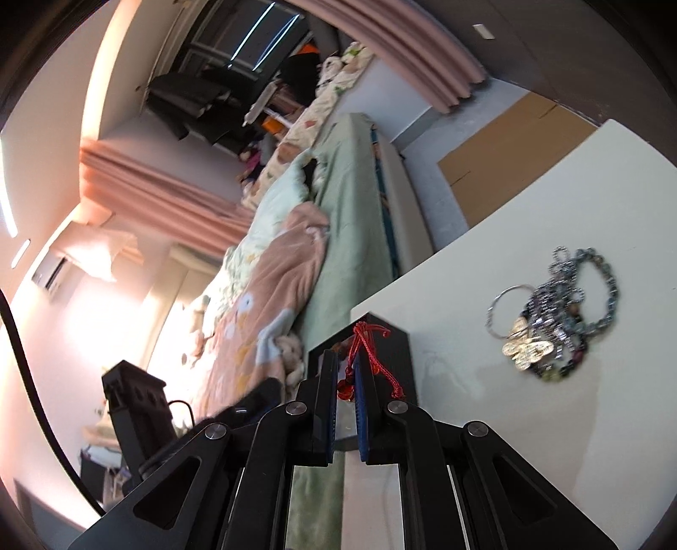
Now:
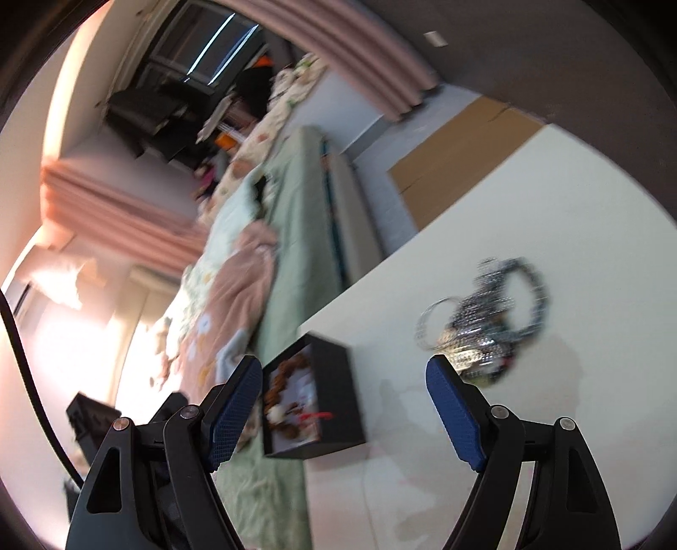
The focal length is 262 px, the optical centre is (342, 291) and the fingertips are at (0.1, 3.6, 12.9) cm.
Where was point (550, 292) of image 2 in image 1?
[619, 285]
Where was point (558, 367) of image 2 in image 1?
[627, 363]
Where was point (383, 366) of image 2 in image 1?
[446, 355]
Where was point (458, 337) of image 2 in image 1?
[532, 327]
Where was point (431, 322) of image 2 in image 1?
[500, 310]
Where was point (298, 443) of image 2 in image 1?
[342, 432]
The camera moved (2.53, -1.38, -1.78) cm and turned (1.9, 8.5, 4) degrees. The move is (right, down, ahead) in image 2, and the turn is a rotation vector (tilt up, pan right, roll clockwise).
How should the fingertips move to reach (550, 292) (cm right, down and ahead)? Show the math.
Same point in image 1: (619, 285)
Lens distortion: too large to triangulate
Depth by eye ≈ 14.9 cm
Right of the camera ≈ 15.4 cm
Down from the camera ≈ 0.1 cm
Offset = (right, down, depth) - fingertips = (15.4, 0.1, 14.9) - (0.1, 3.6, 12.9) = (15.3, -3.5, 2.0) cm
Would the fingertips close on that exact spot? no
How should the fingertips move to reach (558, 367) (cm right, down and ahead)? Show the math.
Same point in image 1: (627, 363)
Lens distortion: significant, but it mostly cancels in the depth
With the camera's turn undone = (627, 363) rotated by (-1.9, -8.5, -4) degrees = (559, 346)
Disparity in y = 346 - 367 = -21 px
Pixels from centre = 346 - 291 = 55 px
Depth = (focal length × move down - pixels from centre × move ahead) / disparity = (262 × (-1.38) - 55 × (-1.78)) / (-21) = (-361.56 - (-97.9)) / (-21) = -263.66 / (-21) = 12.6 cm
Right of the camera ≈ 14.6 cm
Down from the camera ≈ 5.1 cm
Offset = (right, down, depth) - fingertips = (14.6, 5.1, 12.6) - (0.1, 3.6, 12.9) = (14.5, 1.5, -0.3) cm
Would the fingertips close on that exact spot? no
